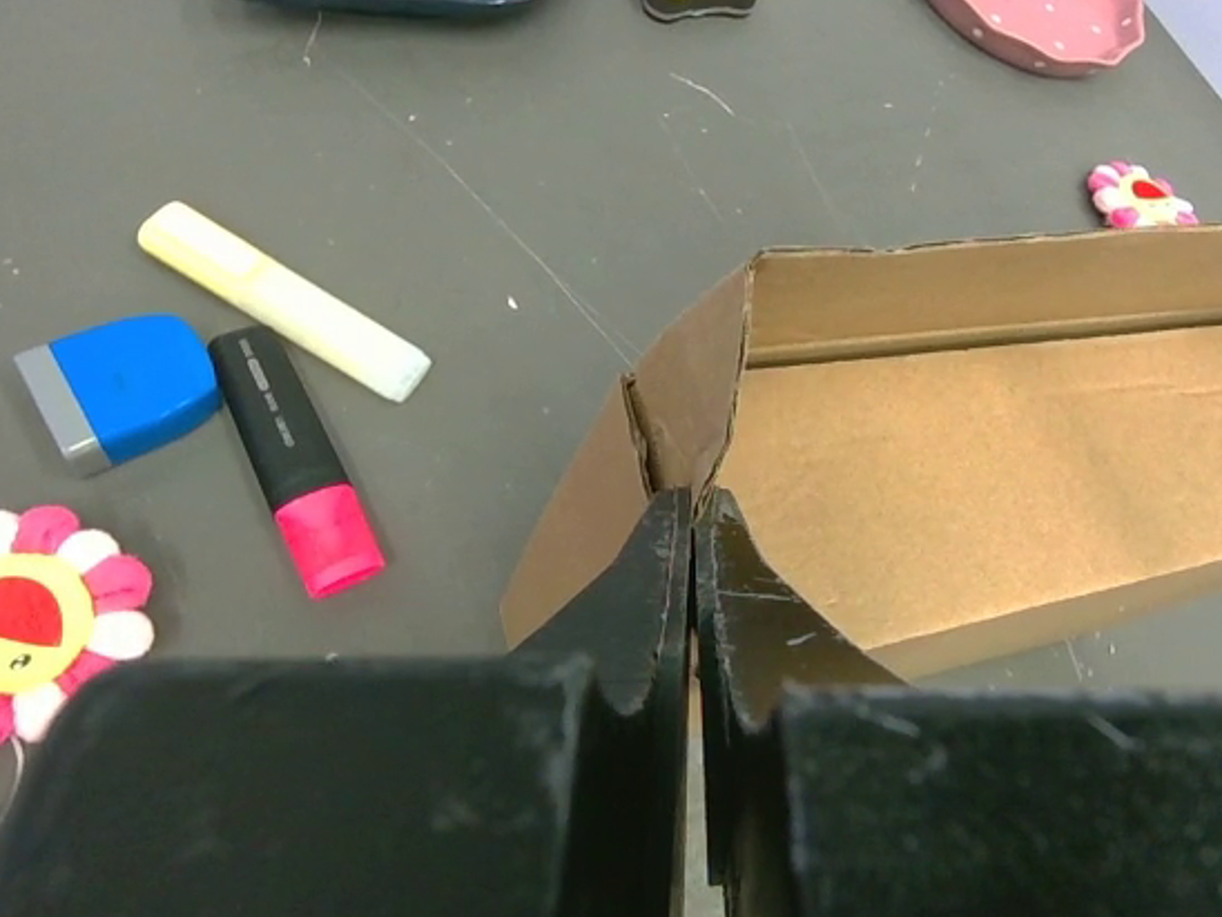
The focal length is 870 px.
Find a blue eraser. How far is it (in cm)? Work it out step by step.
Position in the image: (121, 382)
Edge pixels: (98, 326), (147, 451)
Size in the image = sqrt((147 - 98)**2 + (451 - 326)**2) = 134 px
Physical size ~ 4.6 cm
Distance from the camera = focal length * physical size / size in the image = 870 * 4.6 / 134 = 29.9 cm
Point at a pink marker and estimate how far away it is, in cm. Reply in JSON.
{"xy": [299, 462], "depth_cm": 30.2}
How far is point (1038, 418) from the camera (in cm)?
19.6
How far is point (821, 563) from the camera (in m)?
0.17
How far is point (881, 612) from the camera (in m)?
0.17
